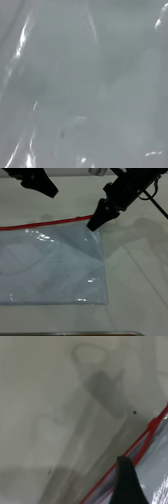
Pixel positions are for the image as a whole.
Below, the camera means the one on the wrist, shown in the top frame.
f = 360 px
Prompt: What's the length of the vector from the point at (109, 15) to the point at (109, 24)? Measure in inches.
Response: Straight line: 0.3 in.

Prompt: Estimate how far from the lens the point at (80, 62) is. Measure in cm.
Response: 25.5 cm.

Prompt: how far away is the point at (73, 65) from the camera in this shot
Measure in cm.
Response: That's 25.9 cm.

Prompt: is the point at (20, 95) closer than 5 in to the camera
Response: No

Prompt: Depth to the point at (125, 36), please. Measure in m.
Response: Depth: 0.238 m.

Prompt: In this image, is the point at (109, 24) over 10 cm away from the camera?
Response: Yes

